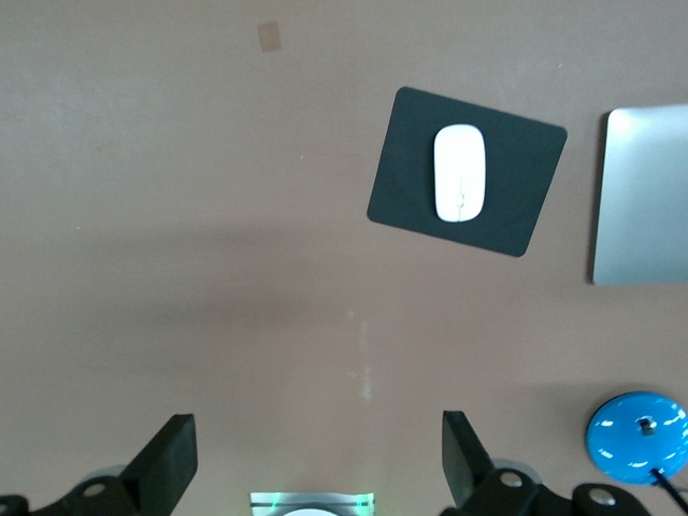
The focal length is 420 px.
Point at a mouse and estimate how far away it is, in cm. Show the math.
Pixel: (459, 142)
Edge pixels: (460, 124), (460, 221)
Apparent size = 221 − 124 = 97 px
Actual size ≈ 11.4 cm
Depth = focal length × actual size ÷ apparent size = 420 × 11.4 ÷ 97 = 49.4 cm
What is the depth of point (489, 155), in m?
0.499
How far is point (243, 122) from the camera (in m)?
0.502
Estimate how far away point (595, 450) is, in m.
0.586
